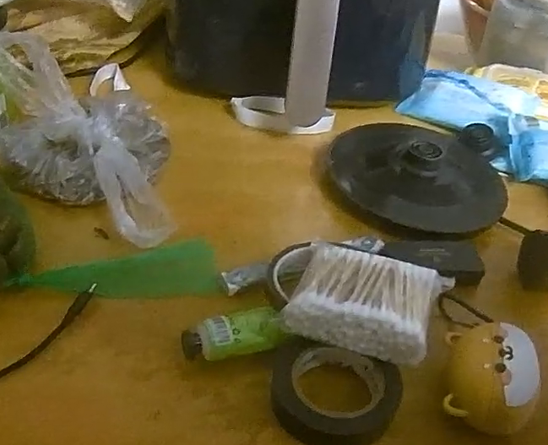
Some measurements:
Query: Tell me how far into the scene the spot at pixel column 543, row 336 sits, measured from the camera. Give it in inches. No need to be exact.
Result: approx. 14 inches
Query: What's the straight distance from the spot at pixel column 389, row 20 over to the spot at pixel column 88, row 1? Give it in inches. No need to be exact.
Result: approx. 11 inches
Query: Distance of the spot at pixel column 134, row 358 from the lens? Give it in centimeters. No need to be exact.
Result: approx. 33 centimeters
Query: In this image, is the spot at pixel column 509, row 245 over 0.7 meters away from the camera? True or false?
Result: false
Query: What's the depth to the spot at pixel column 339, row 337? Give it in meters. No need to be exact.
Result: approx. 0.31 meters
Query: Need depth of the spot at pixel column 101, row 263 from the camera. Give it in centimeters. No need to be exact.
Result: approx. 37 centimeters
